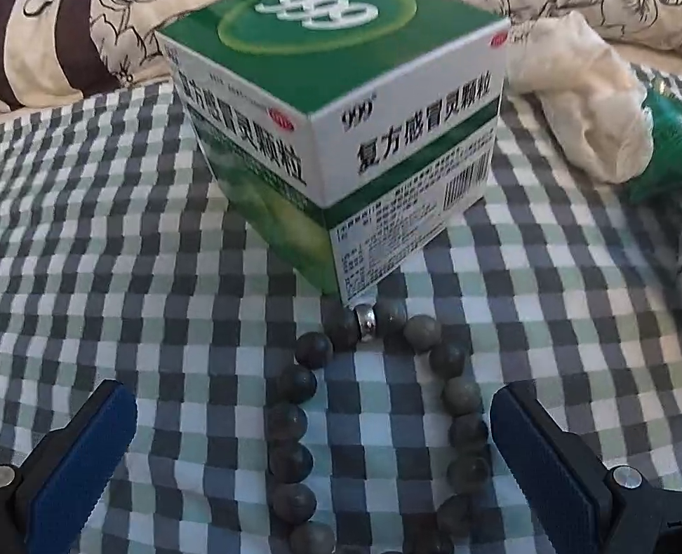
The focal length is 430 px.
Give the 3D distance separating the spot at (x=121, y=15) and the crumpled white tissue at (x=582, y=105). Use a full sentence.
The direct distance between the spot at (x=121, y=15) and the crumpled white tissue at (x=582, y=105) works out to 26.1 centimetres.

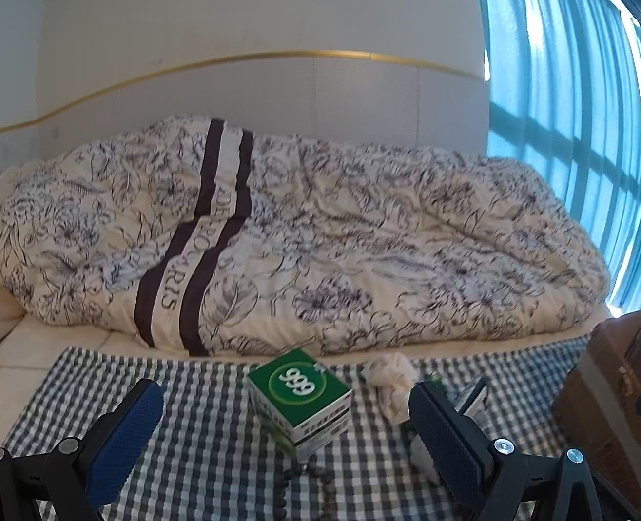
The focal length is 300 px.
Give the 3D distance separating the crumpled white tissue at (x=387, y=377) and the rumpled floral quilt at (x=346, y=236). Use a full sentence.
The direct distance between the crumpled white tissue at (x=387, y=377) and the rumpled floral quilt at (x=346, y=236) works out to 34.0 centimetres.

